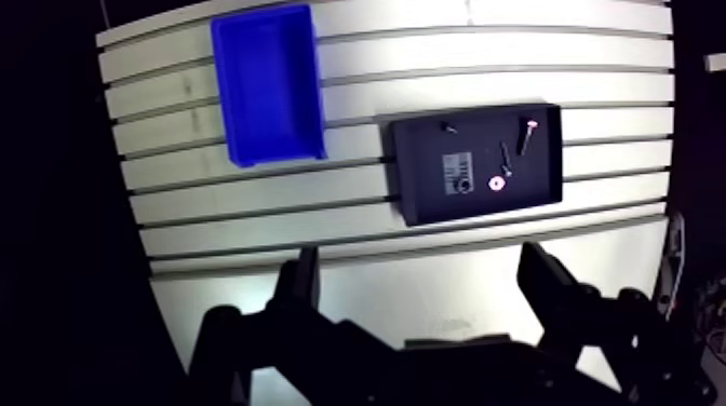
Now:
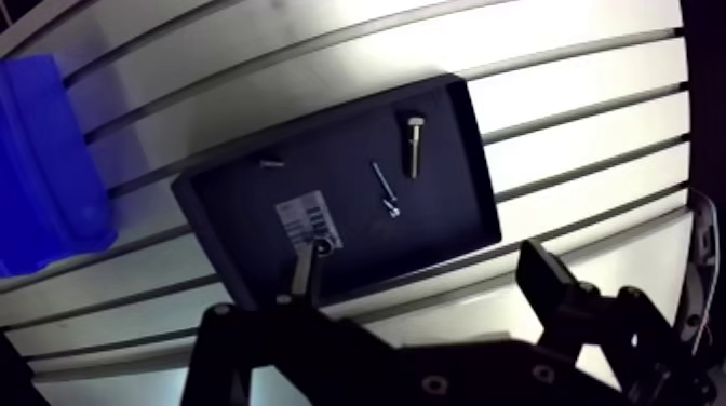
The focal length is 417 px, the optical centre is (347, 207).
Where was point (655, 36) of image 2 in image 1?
[657, 104]
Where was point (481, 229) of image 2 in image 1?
[549, 196]
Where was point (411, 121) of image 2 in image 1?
[529, 123]
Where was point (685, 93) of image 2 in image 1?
[670, 141]
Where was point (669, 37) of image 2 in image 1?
[664, 106]
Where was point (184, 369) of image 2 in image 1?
[328, 270]
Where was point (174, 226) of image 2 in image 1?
[370, 156]
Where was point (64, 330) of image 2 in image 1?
[219, 231]
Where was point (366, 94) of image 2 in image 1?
[506, 104]
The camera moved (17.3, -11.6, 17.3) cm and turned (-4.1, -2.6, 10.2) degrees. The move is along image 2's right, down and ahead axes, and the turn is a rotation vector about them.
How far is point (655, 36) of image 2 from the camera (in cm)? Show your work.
Same point in image 1: (657, 104)
Lens distortion: too large to triangulate
Depth by eye ≈ 26.0 cm
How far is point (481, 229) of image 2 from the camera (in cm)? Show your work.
Same point in image 1: (549, 196)
Lens distortion: too large to triangulate
Depth by eye ≈ 31.1 cm
